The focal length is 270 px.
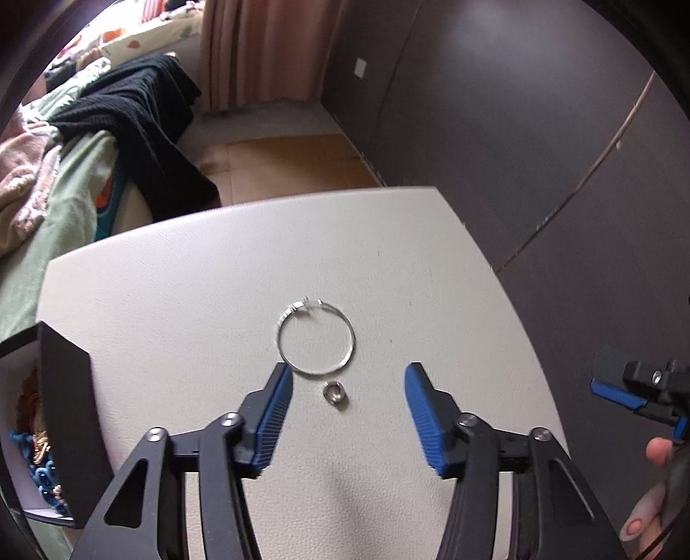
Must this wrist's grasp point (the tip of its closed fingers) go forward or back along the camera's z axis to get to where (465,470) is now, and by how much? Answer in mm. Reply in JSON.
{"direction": "back", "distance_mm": 75}

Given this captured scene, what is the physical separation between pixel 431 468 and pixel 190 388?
0.160 meters

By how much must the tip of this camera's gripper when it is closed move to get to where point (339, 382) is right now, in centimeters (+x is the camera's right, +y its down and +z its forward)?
(-0.5, 1.6, 2.7)

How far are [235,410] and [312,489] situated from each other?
6.5 centimetres

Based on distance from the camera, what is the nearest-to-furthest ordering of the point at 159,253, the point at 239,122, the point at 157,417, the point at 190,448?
the point at 190,448, the point at 157,417, the point at 159,253, the point at 239,122

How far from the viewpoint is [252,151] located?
3.099ft

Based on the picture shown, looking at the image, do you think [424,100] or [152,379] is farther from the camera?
[424,100]

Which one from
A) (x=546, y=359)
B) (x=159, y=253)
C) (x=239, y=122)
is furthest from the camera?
(x=239, y=122)

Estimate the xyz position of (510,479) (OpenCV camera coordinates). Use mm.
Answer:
(126, 139, 140)

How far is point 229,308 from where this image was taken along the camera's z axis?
16.6 cm

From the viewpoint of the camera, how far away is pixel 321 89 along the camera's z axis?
46.40 inches

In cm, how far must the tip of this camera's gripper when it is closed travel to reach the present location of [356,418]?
4.3

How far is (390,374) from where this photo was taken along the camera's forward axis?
168 millimetres

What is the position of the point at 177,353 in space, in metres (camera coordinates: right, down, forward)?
(-0.109, 0.035, 0.143)

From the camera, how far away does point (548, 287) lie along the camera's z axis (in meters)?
0.455

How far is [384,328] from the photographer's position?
18.2 centimetres

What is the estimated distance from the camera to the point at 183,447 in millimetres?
64

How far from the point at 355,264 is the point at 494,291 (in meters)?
0.131

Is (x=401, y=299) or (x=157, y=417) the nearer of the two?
(x=157, y=417)

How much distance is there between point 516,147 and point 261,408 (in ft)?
2.138

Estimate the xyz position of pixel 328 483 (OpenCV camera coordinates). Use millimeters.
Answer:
(-11, 107, 127)

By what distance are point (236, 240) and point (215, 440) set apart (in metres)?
0.162

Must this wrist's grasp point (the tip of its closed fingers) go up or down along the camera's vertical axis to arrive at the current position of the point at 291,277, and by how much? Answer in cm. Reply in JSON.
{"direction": "up", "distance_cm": 5.0}

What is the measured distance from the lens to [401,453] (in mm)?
143

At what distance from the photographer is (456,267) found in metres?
0.222

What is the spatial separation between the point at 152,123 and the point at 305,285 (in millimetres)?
632
